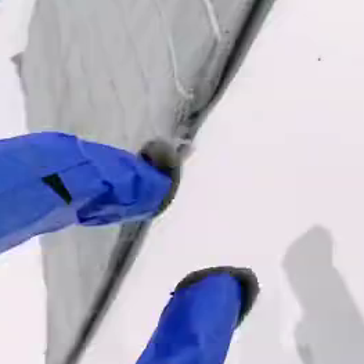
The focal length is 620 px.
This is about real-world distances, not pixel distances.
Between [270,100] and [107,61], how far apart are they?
0.427ft

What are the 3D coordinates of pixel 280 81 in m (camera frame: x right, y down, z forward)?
(0.025, -0.026, 0.159)

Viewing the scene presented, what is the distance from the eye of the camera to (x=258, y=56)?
0.170 metres

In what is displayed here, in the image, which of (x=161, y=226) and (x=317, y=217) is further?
(x=161, y=226)

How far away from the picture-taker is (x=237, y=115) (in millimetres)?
175

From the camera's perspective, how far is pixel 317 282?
0.436 feet

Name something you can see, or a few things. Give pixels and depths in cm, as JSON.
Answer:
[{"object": "towel", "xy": [120, 15], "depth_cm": 26.6}]

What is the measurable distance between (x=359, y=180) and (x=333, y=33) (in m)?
0.037

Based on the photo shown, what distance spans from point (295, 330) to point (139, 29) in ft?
0.482

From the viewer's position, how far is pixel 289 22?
0.522ft

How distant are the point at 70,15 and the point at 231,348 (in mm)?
232

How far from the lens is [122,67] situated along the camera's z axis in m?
0.258

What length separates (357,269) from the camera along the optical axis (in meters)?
0.123

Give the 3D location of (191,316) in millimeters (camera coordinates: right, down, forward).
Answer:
(2, 25, 117)

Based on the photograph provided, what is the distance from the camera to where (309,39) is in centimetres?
15.1

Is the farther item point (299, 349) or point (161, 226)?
point (161, 226)

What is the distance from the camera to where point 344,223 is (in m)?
0.129
